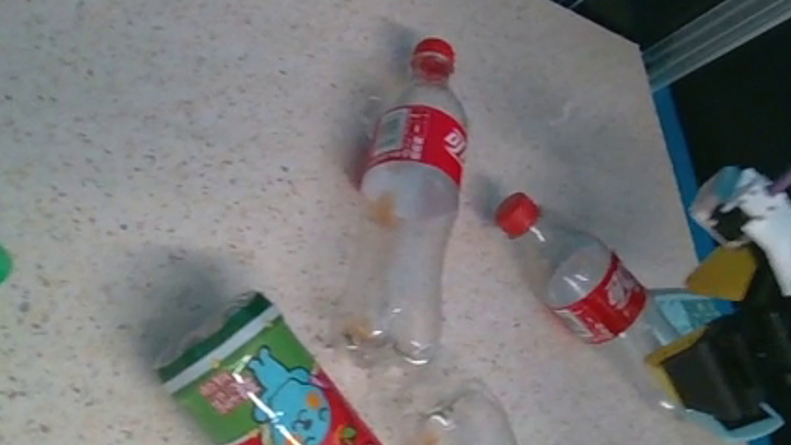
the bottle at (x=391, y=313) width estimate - 6cm
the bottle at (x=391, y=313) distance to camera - 39cm
